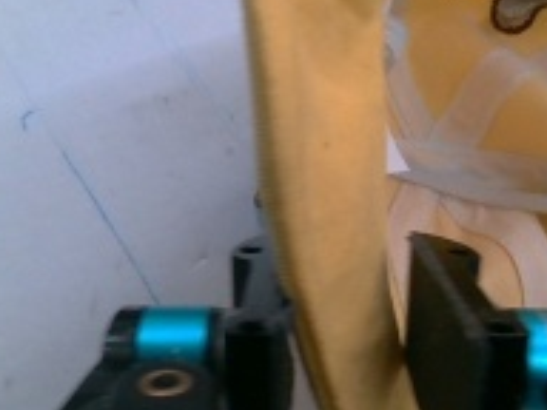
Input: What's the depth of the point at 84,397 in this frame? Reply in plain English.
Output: The camera is separated from the point at 84,397 by 7.4 centimetres.
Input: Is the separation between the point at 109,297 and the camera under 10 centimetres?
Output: No
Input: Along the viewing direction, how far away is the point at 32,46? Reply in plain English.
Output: The distance between the lens and the point at 32,46 is 22.2 centimetres.
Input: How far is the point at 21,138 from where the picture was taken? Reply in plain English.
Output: The camera depth at the point at 21,138 is 20.1 centimetres.
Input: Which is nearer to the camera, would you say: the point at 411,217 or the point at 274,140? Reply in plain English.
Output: The nearer to the camera, of the point at 411,217 and the point at 274,140, is the point at 274,140.
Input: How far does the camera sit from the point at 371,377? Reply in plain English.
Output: The z-distance from the camera to the point at 371,377 is 9.3 centimetres.
